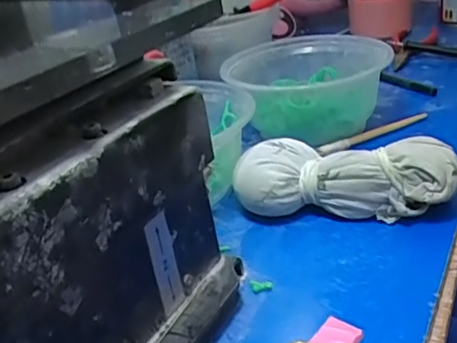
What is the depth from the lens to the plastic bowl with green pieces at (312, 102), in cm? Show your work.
Opposite edges: (219, 70), (393, 59)
Actual span across the view ~ 14.4 cm
Span in pixels = sqrt((393 - 219)**2 + (70 - 59)**2) = 174 px
Focal length ~ 550 px
Depth = focal length * actual span / span in pixels = 550 * 14.4 / 174 = 45.5 cm
